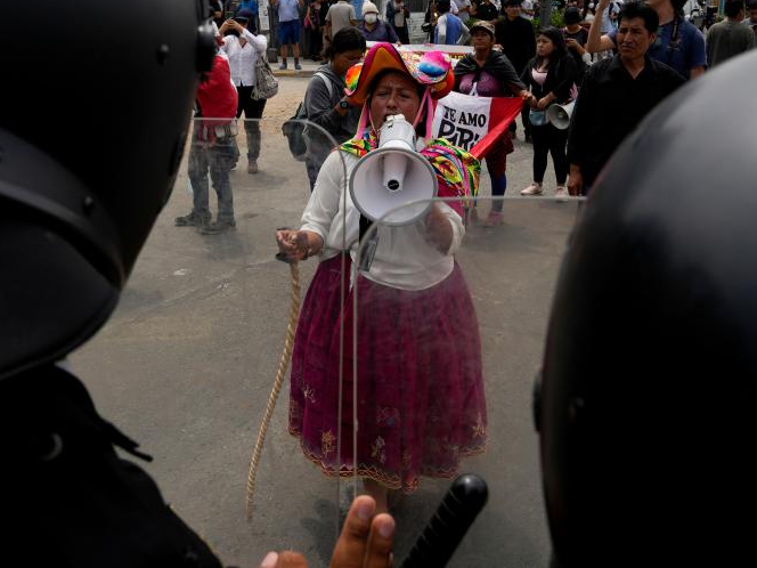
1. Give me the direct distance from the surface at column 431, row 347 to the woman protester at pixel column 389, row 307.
Close to 0.21 meters.
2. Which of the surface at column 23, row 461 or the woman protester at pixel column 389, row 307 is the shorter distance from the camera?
The surface at column 23, row 461, I think.
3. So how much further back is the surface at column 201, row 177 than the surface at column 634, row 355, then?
Roughly 1.88 meters.
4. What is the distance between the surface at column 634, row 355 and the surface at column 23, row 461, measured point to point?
It's about 1.35 meters.
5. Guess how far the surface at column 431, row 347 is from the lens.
Looks like 3.62 meters.
